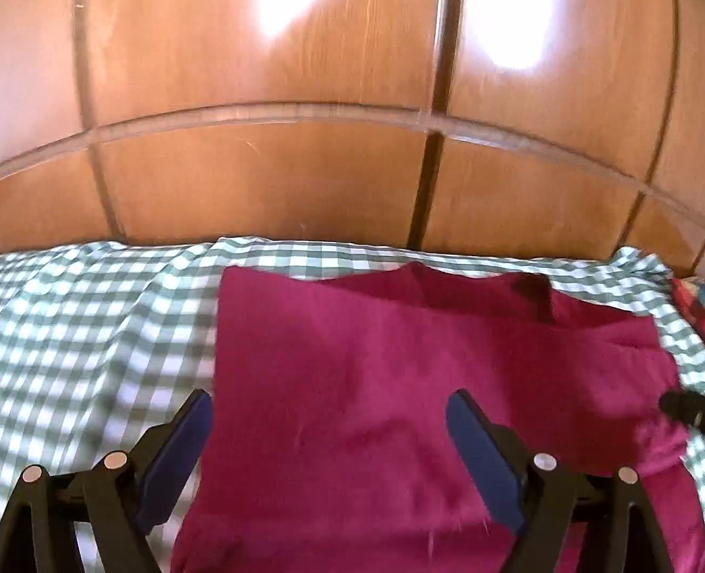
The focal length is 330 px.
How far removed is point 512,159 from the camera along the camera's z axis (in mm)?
315

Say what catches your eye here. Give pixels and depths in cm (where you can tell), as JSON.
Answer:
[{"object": "wooden panelled wall", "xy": [275, 109], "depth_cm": 27.4}, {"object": "maroon shirt", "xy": [381, 404], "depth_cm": 17.6}, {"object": "checked bed cover", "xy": [34, 356]}]

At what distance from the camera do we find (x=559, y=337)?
226 mm

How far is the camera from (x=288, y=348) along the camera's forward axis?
200 millimetres

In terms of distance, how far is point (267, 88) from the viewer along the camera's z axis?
10.17 inches

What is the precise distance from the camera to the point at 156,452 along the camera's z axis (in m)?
0.067

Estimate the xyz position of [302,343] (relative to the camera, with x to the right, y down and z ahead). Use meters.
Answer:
(-0.031, 0.035, 0.203)

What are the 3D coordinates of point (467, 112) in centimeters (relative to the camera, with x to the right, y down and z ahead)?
(11.7, -17.4, 28.4)

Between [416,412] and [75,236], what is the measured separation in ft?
1.473

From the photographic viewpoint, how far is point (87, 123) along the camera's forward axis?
0.781ft

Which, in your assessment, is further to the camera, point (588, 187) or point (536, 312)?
point (588, 187)

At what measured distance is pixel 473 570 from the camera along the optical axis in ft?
0.354

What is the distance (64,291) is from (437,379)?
1.161 feet

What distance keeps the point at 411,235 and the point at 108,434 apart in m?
0.347

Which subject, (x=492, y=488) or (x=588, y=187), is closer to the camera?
(x=492, y=488)

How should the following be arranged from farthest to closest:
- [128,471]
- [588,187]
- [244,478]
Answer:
[588,187]
[244,478]
[128,471]

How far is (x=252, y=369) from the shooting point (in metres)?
0.188

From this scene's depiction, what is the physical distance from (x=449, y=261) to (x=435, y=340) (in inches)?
6.73
